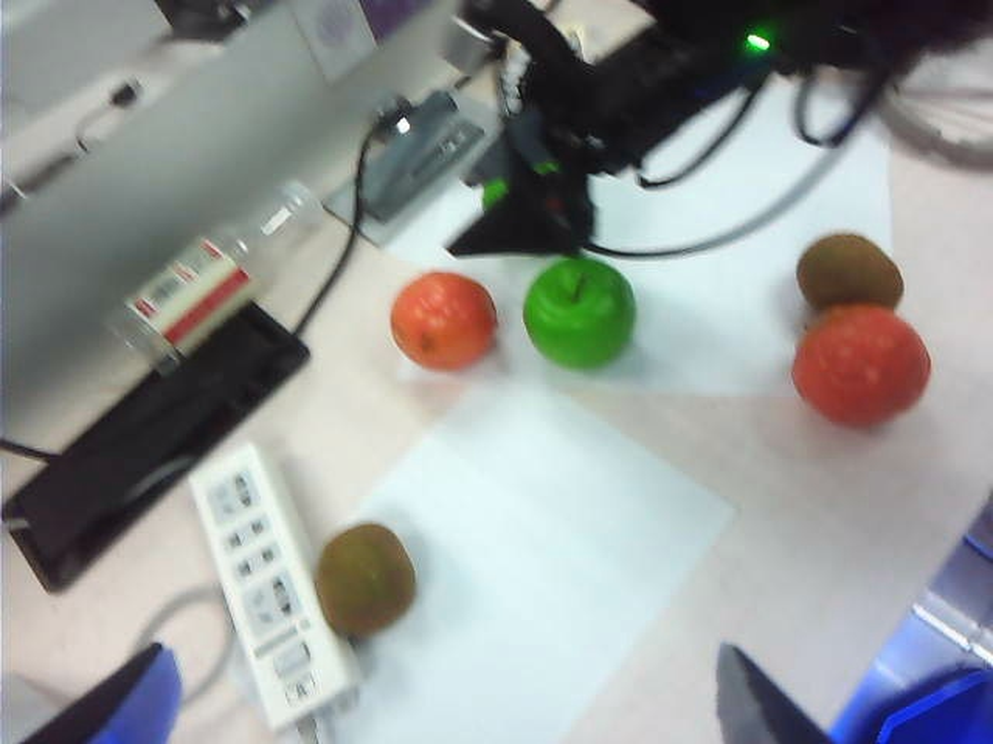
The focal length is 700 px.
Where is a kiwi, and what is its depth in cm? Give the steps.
Pixel: (366, 577)
Edges: (339, 531), (387, 627)
Apparent size = sqrt((387 - 339)**2 + (627 - 531)**2) = 107 px
Actual size ~ 6.7 cm
Distance = focal length * actual size / apparent size = 700 * 6.7 / 107 = 43.8 cm
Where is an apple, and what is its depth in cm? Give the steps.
Pixel: (581, 312)
Edges: (523, 314), (635, 314)
Apparent size = 635 - 523 = 112 px
Actual size ~ 7.7 cm
Distance = focal length * actual size / apparent size = 700 * 7.7 / 112 = 48.1 cm
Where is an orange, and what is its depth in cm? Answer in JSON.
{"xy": [861, 363], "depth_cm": 41.4}
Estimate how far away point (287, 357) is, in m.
0.591
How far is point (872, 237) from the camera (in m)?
0.534
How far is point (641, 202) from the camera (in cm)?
59.8
